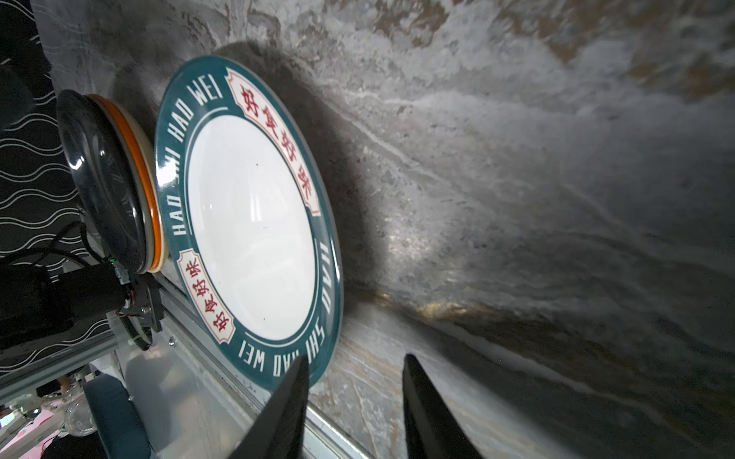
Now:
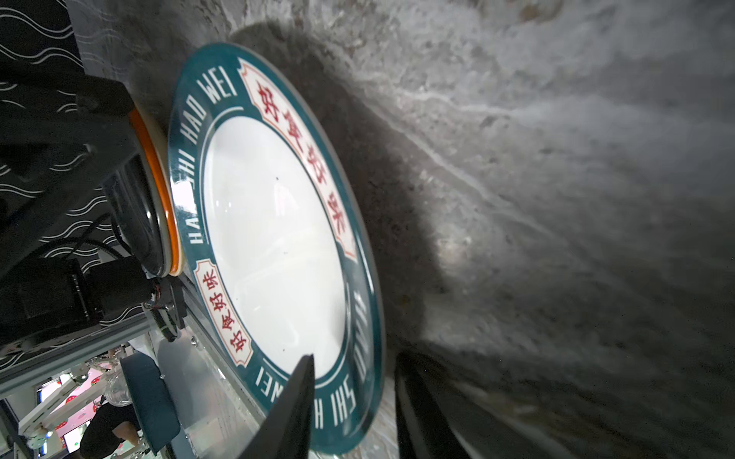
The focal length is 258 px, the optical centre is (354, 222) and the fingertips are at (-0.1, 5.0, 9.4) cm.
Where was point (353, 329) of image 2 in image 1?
[321, 275]
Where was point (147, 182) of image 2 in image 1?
[132, 178]
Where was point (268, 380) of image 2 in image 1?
[250, 350]
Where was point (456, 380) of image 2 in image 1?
[398, 303]
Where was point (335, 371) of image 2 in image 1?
[309, 318]
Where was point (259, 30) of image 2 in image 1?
[241, 46]
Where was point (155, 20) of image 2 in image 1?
[142, 35]
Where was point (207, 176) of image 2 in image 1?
[192, 170]
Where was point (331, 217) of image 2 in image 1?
[301, 187]
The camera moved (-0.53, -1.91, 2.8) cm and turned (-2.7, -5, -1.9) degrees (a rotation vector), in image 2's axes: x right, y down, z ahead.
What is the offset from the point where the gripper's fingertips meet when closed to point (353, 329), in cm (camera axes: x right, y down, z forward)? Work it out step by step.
Match in image 1: (321, 275)
Lens distortion: small
Corrected for the turn = (321, 275) rotated by (2.7, 5, 1.9) degrees = (342, 261)
Parallax in y = 261 - 329 = -68 px
Pixels from centre = 261 - 222 = 39 px
Depth = (focal length · move down - pixels from centre · move ahead) / parallax = (258 · (-1.91) - 39 · 2.8) / (-68) = (-492.78 - 109.2) / (-68) = -601.98 / (-68) = 8.9 cm
Right of the camera ≈ 0.0 cm
Down from the camera ≈ 3.4 cm
Offset = (right, down, depth) - fingertips = (0.0, 3.4, 8.9) - (-0.1, 5.0, 9.4) = (0.1, -1.6, -0.5) cm
Would closing now pinch that exact spot? maybe
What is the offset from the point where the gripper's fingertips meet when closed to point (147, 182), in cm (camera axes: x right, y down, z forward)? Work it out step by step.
Match in image 1: (132, 178)
Lens distortion: small
Corrected for the turn = (132, 178) rotated by (2.7, 5, 1.9) degrees = (168, 162)
Parallax in x = 168 - 147 = 21 px
Pixels from centre = 168 - 354 = -186 px
Depth = (focal length · move right - pixels from centre · move ahead) / parallax = (258 · (-0.53) - (-186) · 2.8) / 21 = (-136.74 - (-520.8)) / 21 = 384.06 / 21 = 18.3 cm
Right of the camera = (x - centre x) · depth / focal length = (147 - 354) · 18.3 / 258 = -14.7 cm
Down from the camera = (y - centre y) · depth / focal length = (182 - 222) · 18.3 / 258 = -2.8 cm
Offset = (right, down, depth) - fingertips = (-14.7, -2.8, 18.3) - (-0.1, 5.0, 9.4) = (-14.6, -7.8, 8.9) cm
Would closing now pinch that exact spot? no
